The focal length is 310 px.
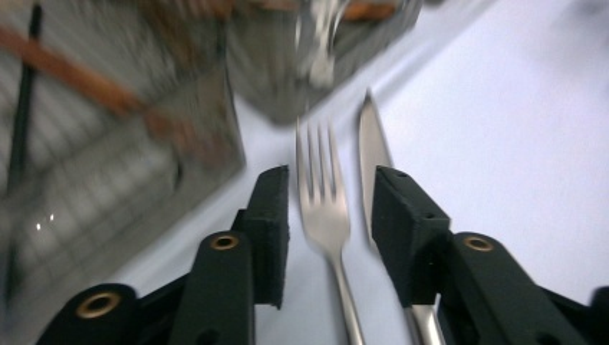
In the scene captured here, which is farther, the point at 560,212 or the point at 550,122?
the point at 550,122

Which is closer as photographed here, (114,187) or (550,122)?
(114,187)

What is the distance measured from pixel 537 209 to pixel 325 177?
0.12 metres

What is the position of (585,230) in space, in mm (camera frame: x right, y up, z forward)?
(145, -30, 159)

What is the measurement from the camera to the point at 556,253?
0.15 meters

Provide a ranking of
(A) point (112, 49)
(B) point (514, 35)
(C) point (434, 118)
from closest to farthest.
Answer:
1. (C) point (434, 118)
2. (A) point (112, 49)
3. (B) point (514, 35)

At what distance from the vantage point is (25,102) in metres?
0.19

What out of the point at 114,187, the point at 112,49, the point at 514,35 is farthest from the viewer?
the point at 514,35

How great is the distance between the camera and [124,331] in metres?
0.05

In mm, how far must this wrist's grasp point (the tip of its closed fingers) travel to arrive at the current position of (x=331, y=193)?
51

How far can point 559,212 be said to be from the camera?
164mm

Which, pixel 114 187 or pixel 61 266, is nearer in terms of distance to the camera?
pixel 61 266

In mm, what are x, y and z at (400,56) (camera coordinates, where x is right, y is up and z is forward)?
(68, 83, 222)

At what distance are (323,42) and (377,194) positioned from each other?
0.09 meters

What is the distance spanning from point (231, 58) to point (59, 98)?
0.387 feet

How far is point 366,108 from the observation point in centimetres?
18.8

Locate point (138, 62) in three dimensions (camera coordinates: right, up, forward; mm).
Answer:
(-112, 74, 209)

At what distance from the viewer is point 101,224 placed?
154 millimetres

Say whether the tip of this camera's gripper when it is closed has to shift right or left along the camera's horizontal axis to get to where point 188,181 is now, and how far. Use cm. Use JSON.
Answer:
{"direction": "left", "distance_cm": 6.1}

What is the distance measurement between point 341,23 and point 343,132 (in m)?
0.10

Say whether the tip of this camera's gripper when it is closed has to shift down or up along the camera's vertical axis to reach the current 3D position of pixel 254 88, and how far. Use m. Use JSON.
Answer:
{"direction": "up", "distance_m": 0.054}

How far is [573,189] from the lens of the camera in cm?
17.1

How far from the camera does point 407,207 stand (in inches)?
3.06

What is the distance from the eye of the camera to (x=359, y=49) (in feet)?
0.62

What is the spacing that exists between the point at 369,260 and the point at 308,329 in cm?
4.2

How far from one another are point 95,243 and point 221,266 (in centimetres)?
12.2

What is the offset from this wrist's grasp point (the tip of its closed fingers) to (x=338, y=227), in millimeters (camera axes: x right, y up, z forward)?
(7, -20, 41)
